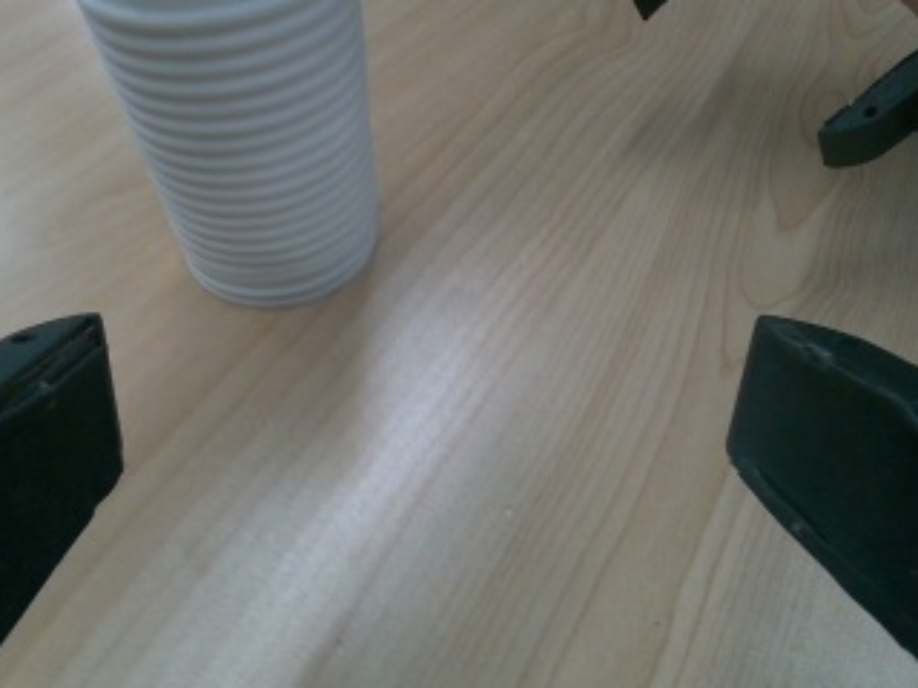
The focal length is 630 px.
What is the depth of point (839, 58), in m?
0.291
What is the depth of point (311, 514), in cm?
16.9
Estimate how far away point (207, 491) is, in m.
0.175
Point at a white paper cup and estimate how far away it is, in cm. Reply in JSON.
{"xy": [239, 73], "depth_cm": 14.8}
